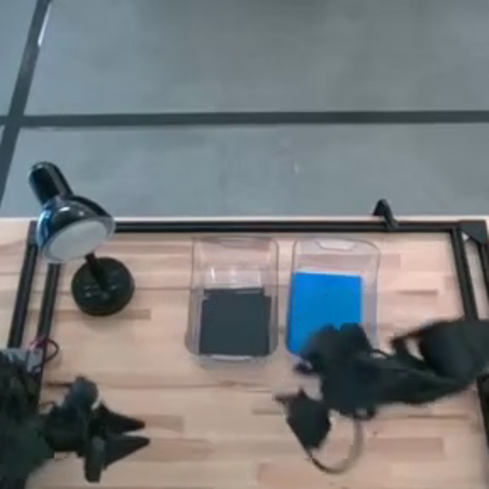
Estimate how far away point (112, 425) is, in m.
0.851
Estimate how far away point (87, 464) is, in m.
0.727
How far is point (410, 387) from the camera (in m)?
0.594
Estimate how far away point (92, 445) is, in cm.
72.6
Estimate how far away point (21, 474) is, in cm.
68.2
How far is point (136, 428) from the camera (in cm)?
86.1
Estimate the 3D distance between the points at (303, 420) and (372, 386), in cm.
12.1
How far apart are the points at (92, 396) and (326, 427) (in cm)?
33.4
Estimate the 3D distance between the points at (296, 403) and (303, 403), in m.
0.010
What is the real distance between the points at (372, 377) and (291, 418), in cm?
14.3
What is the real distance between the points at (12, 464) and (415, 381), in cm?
49.9
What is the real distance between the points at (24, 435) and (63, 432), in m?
0.092
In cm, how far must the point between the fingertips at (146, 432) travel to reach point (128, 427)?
3.4
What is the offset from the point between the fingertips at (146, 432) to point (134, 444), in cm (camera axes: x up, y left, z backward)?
-0.9, 1.1, 3.8
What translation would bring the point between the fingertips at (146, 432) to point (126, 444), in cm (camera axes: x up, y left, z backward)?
-0.7, 2.2, 4.6
